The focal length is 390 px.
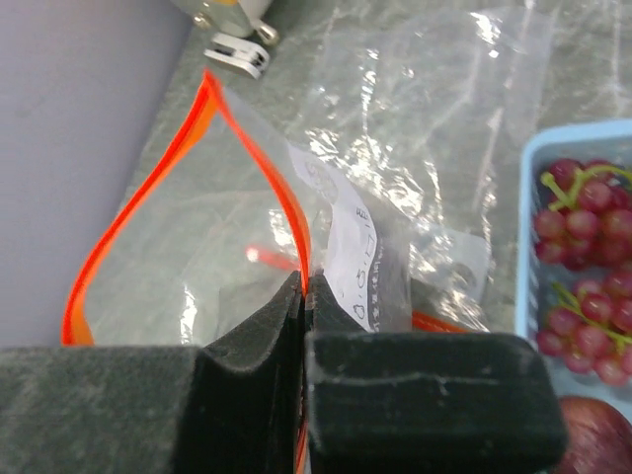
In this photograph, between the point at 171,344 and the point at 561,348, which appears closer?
the point at 561,348

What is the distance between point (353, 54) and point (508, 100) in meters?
0.187

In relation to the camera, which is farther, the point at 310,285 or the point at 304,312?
the point at 310,285

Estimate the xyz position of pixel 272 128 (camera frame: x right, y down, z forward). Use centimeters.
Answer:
(-6.1, -12.5, 46.3)

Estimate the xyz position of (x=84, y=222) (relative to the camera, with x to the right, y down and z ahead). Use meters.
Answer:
(-0.364, -0.018, 0.586)

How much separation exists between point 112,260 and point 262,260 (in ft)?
0.908

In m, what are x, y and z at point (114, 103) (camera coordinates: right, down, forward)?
(-0.318, -0.199, 0.584)

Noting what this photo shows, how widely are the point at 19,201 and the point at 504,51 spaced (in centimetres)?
60.8

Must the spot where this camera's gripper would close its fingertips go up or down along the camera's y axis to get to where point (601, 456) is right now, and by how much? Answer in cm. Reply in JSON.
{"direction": "down", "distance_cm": 10.6}

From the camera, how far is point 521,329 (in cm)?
21.8

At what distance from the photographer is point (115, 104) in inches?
23.06

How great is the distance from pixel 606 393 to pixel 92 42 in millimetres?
700

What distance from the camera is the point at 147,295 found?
508 millimetres

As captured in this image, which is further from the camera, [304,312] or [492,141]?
[492,141]

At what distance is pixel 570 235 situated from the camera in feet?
0.792

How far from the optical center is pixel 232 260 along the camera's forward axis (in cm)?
45.1

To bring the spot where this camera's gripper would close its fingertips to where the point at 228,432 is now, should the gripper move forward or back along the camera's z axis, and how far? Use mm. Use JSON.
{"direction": "back", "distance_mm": 113}

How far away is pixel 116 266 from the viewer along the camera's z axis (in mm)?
557

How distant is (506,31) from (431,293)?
0.256 meters

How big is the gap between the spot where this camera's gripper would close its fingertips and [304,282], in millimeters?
18

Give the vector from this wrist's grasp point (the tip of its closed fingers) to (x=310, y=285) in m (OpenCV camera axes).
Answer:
(-0.001, 0.000, -0.023)

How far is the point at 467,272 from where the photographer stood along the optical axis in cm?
32.1

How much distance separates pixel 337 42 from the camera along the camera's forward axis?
461 mm

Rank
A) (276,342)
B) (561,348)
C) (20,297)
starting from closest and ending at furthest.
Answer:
(276,342)
(561,348)
(20,297)

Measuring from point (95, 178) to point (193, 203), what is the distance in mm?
196

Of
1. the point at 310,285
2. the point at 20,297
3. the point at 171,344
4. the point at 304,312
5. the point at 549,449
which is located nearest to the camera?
the point at 549,449

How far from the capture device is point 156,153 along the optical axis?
0.582 meters
